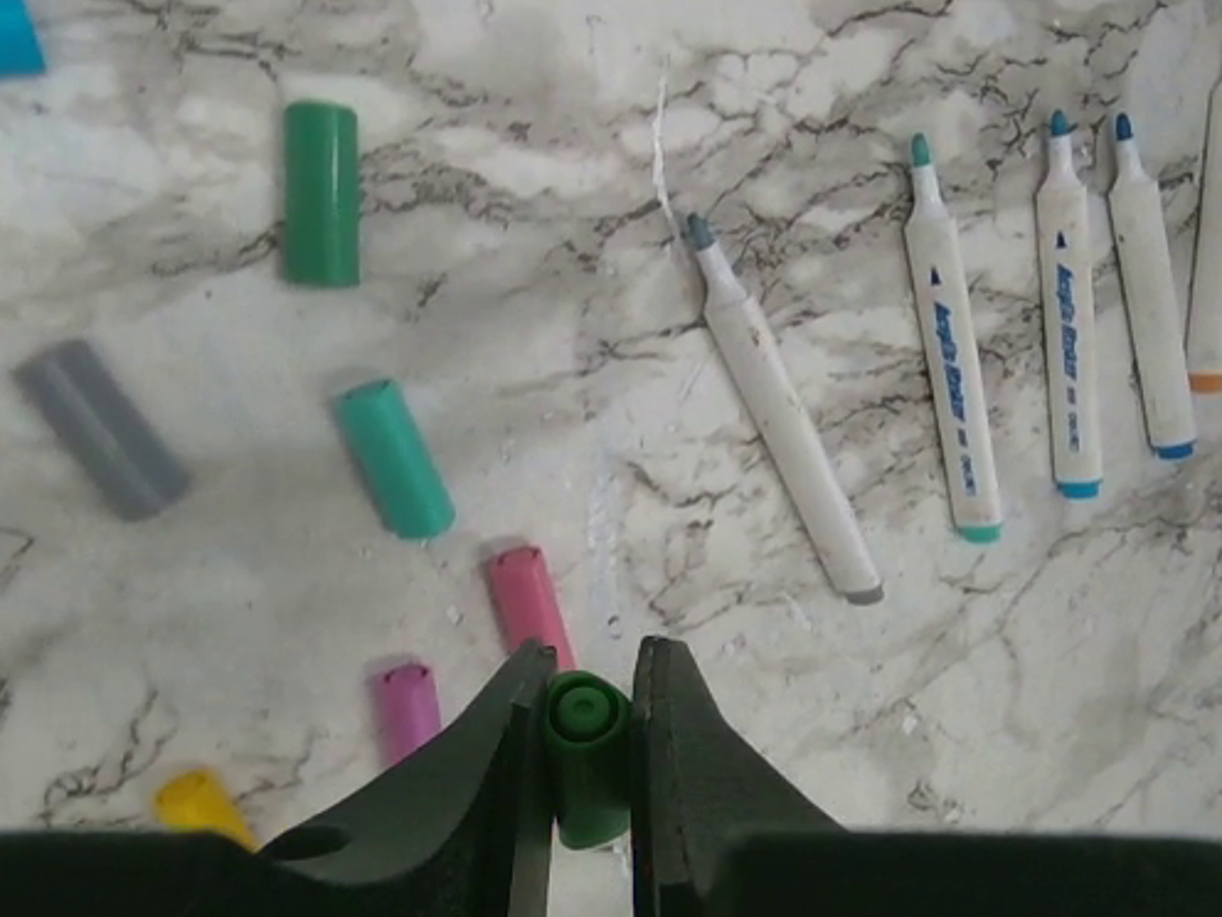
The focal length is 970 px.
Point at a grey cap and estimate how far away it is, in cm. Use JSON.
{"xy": [65, 380], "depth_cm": 15.7}
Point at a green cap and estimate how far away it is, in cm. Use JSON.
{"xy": [319, 131], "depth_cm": 16.5}
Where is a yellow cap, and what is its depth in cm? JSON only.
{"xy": [190, 804], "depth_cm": 18.5}
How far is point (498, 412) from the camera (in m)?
0.201
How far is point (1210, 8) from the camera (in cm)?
28.1
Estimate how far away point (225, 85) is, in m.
0.162
